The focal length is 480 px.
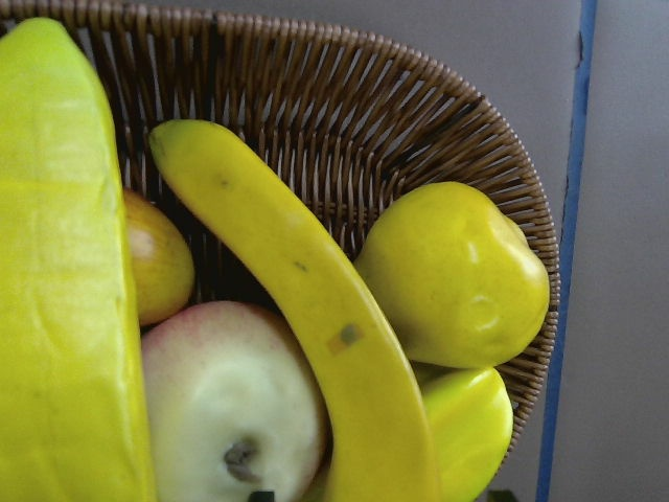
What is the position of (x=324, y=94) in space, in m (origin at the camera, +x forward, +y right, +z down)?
(0.195, -0.005, -0.062)

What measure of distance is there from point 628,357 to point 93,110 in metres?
0.326

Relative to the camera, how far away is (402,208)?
0.190m

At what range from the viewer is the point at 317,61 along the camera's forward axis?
0.180 m

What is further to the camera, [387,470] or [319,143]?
[319,143]

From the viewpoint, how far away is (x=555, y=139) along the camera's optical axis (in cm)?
26.2

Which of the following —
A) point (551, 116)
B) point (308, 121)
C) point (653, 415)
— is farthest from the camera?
point (653, 415)

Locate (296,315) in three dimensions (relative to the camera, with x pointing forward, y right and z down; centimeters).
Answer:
(15.2, -1.2, 2.1)

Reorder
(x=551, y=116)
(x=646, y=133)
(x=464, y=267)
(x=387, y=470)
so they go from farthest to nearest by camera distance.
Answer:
1. (x=646, y=133)
2. (x=551, y=116)
3. (x=464, y=267)
4. (x=387, y=470)

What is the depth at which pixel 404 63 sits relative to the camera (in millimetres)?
184

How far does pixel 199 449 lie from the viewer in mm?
145

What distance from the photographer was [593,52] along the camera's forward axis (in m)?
0.260

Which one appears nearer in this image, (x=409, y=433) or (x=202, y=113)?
(x=409, y=433)

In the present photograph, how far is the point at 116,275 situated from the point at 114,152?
35mm

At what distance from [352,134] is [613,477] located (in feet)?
0.952

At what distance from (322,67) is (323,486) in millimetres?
149

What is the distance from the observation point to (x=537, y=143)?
0.259 m

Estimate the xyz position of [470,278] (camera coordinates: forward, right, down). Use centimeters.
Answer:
(17.2, 4.8, 1.0)

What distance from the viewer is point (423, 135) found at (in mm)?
212

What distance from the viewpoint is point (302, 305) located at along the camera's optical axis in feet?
0.494

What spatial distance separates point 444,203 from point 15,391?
5.65 inches

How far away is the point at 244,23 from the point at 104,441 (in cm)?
13.1

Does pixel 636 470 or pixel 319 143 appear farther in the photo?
pixel 636 470
